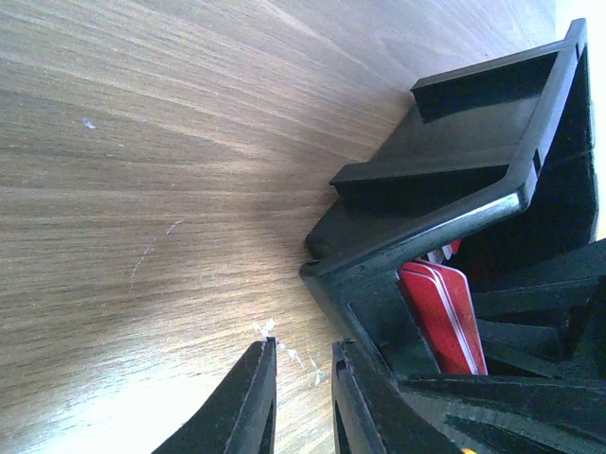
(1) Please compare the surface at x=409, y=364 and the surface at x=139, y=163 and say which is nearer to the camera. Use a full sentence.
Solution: The surface at x=409, y=364 and the surface at x=139, y=163 differ in depth, and the closer of them is the surface at x=139, y=163.
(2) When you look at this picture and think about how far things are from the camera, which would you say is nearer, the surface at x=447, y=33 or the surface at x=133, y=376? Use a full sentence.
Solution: The nearer to the camera, of the surface at x=447, y=33 and the surface at x=133, y=376, is the surface at x=133, y=376.
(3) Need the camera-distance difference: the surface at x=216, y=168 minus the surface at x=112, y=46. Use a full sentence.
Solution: How much farther the surface at x=216, y=168 is than the surface at x=112, y=46 from the camera: 2.4 cm.
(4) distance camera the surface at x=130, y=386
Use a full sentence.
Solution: As far as I can tell, the surface at x=130, y=386 is 10.2 cm from the camera.
